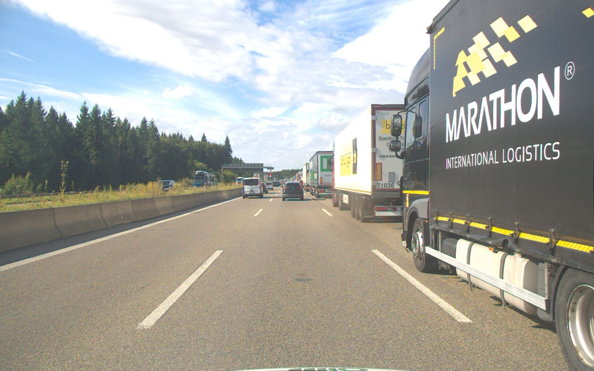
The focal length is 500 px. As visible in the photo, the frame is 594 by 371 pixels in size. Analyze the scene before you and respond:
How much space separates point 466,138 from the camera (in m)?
6.35

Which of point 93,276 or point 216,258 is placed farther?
point 216,258

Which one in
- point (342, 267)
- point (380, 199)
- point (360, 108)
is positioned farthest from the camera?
point (380, 199)

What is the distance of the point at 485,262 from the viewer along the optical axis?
593cm

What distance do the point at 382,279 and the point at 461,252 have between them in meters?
1.58

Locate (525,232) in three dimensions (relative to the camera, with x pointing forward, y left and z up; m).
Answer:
(4.78, -2.14, -0.46)

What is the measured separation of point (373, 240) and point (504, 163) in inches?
315

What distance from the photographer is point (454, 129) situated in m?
6.79

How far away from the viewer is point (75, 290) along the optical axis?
7058 millimetres

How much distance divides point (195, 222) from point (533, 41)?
1617 cm

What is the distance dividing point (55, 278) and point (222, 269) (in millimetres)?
2668

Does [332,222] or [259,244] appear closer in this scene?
[259,244]

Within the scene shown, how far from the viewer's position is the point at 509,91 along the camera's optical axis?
529 centimetres

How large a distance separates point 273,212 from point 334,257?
1547 centimetres

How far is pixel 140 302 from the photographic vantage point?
20.8 ft

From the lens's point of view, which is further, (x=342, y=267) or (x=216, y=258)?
(x=216, y=258)

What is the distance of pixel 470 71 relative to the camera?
6.34m

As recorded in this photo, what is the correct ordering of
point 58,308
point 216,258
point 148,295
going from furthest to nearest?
point 216,258, point 148,295, point 58,308

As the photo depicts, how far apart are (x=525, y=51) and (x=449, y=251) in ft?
10.4

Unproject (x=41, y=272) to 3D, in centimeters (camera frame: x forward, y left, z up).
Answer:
(844, 440, -146)

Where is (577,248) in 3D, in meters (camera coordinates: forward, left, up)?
(4.20, -2.31, -0.53)

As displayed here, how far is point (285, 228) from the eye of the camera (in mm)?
16663

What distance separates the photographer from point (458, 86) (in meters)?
6.66
